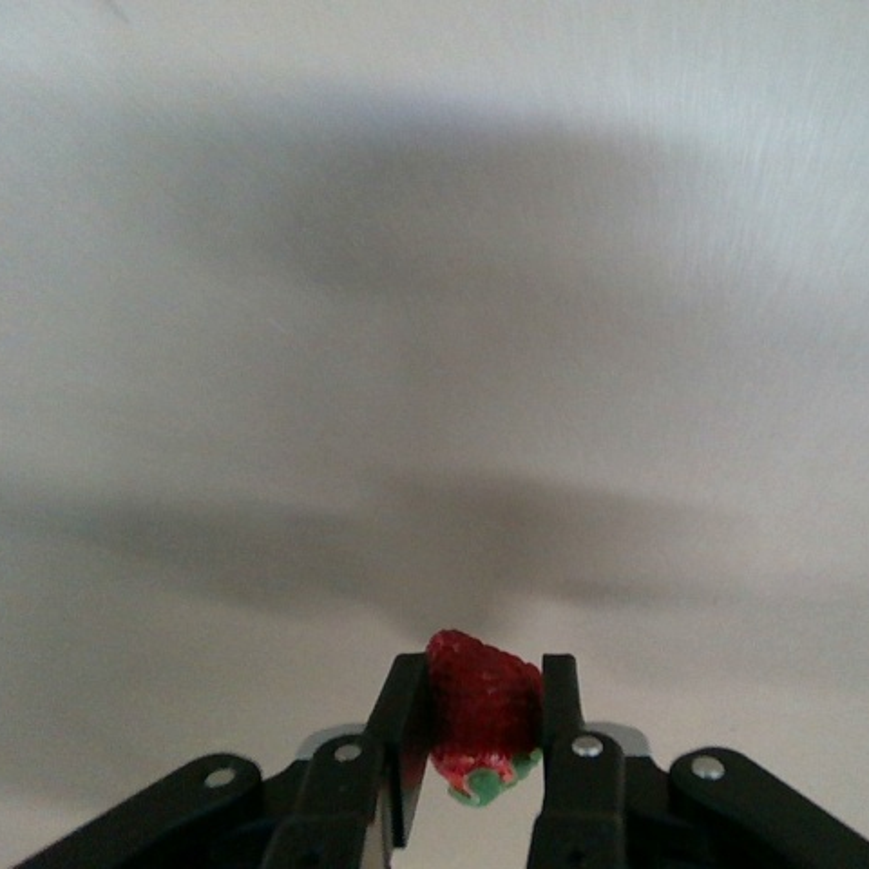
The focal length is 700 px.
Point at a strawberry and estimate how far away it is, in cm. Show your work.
Position in the image: (487, 692)
Opposite edges: (484, 643), (484, 804)
Apparent span = 804 - 643 = 161 px
Real span ≈ 3.4 cm
Depth = focal length × real span / apparent span = 700 × 3.4 / 161 = 14.8 cm
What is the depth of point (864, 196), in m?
0.17
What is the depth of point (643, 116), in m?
0.16
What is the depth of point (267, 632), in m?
0.22
